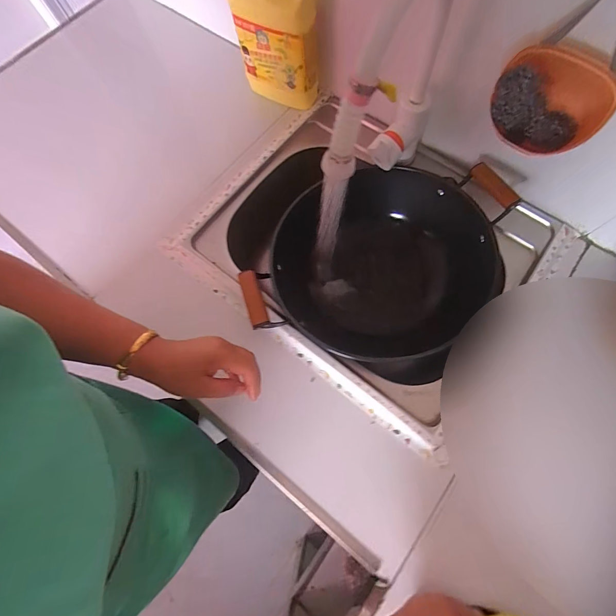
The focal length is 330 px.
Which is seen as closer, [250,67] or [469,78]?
[469,78]

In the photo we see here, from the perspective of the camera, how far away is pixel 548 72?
0.36m

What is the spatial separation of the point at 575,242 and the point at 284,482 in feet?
1.96

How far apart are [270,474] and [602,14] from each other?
2.128 feet

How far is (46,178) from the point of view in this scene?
60.78 inches

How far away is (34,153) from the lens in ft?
4.77

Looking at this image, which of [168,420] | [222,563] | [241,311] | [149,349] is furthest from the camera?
[222,563]

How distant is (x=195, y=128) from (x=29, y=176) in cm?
91.6

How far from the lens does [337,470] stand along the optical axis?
1.600ft

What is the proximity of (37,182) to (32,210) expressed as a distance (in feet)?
0.47

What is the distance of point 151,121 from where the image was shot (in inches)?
48.97

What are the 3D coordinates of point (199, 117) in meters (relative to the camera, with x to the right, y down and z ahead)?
(-0.389, -0.687, 1.149)

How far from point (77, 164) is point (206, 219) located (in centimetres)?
140.8

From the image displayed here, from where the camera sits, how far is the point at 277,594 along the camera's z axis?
38.71 inches

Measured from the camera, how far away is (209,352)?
14.09 inches

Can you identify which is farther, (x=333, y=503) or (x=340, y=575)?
(x=340, y=575)

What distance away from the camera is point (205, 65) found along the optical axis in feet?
2.93

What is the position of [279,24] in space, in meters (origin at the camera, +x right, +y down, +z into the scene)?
(-0.046, -0.468, 0.515)

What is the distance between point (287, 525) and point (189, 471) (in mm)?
552

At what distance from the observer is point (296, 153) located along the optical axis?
0.61 metres

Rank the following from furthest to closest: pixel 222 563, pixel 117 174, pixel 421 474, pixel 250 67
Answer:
pixel 117 174
pixel 222 563
pixel 250 67
pixel 421 474

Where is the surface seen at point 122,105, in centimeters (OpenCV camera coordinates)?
(-73.1, -80.3, 127.1)

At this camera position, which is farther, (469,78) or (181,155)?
(181,155)
